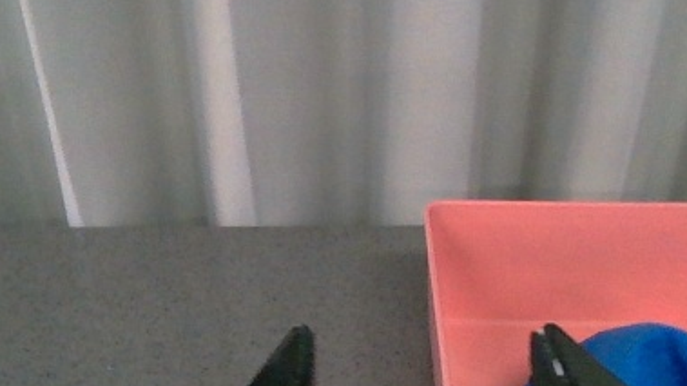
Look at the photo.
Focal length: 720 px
Which way is the blue towel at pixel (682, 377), left or right of the gripper jaws? Return JSON.
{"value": "right"}

Looking at this wrist-camera photo, should the end effector go up or down to be pointed right at the blue towel? Return JSON.
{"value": "down"}

Along the tool's pointing axis, how far past the tip is the blue towel (metres)? Return JSON.
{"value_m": 0.201}

